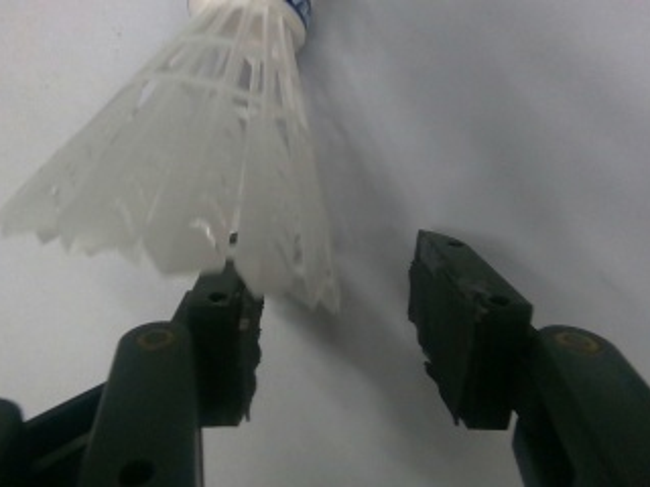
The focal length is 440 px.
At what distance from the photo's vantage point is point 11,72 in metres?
0.109

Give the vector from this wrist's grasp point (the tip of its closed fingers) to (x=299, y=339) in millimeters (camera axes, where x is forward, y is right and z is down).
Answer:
(7, -8, 20)

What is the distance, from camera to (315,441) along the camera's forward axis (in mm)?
124

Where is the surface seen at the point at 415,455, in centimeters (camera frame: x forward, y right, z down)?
(12.4, 2.5, 5.9)

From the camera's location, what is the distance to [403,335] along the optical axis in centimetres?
11.9

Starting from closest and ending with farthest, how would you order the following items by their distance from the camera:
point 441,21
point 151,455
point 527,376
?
1. point 151,455
2. point 527,376
3. point 441,21

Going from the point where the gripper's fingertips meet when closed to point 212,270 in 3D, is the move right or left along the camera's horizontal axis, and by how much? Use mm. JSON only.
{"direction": "left", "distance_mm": 22}

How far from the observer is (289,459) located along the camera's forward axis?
0.125 meters

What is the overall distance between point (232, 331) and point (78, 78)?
0.085 m

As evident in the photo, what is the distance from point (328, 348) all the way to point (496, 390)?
5.3 cm

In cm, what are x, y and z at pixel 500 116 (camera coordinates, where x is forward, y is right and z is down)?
(11.0, 4.2, -3.1)

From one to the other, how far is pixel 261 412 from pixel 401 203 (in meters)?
0.069

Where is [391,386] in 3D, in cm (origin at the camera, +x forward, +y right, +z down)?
(12.1, 1.8, 3.9)

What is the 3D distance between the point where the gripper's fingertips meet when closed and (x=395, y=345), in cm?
2.8

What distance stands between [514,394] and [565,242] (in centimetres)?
5.6

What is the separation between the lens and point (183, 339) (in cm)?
6.7

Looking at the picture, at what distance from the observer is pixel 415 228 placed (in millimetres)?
114

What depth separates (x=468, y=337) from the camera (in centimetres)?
7.2

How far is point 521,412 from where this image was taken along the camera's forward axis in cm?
7.3

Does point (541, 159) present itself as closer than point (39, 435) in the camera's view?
No

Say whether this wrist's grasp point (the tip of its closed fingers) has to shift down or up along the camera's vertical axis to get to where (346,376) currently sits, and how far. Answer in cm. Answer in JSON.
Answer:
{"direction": "down", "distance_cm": 3.0}

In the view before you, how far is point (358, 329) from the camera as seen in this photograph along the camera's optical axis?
0.119 meters

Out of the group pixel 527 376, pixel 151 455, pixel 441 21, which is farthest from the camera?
pixel 441 21

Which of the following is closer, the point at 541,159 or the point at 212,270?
the point at 212,270

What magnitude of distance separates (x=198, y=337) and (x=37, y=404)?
0.090 m

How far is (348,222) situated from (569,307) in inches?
2.39

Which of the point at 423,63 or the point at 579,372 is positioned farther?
the point at 423,63
